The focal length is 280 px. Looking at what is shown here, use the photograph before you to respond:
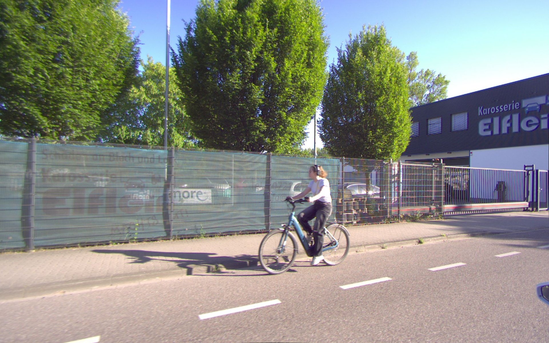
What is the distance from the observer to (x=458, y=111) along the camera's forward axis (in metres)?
23.1

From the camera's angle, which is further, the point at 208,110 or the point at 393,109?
the point at 393,109

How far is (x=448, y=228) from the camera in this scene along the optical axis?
8.56 meters

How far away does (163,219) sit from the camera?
649 cm

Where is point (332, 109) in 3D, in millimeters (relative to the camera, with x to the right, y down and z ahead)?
(2037, -2227, 10170)

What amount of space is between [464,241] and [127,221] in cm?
817

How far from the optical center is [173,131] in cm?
3408

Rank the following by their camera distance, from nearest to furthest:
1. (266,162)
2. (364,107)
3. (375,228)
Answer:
(266,162) < (375,228) < (364,107)

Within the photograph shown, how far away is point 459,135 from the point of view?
2270 centimetres

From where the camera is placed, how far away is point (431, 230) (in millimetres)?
8184

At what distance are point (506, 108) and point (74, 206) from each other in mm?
25368

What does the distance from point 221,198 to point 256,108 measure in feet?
8.50

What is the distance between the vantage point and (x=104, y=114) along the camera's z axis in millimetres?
7051

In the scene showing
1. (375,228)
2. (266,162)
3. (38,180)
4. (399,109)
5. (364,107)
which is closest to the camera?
(38,180)

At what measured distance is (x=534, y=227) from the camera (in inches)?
382

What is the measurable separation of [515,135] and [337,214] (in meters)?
21.4

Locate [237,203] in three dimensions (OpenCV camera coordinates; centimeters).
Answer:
(-102, 75, 727)

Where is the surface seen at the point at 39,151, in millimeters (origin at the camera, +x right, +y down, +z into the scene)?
(-4568, -402, 5417)

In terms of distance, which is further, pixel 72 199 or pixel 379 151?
pixel 379 151

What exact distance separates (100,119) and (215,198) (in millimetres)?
3385

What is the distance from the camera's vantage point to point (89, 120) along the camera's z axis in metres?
7.00

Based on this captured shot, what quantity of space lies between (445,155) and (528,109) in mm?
7112

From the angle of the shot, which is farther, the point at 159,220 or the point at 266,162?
the point at 266,162
